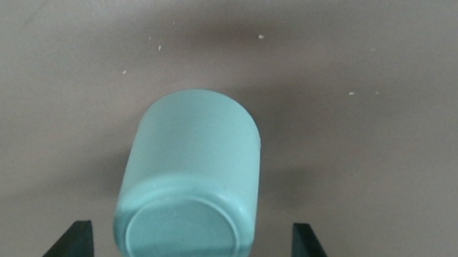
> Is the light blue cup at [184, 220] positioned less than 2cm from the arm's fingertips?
No
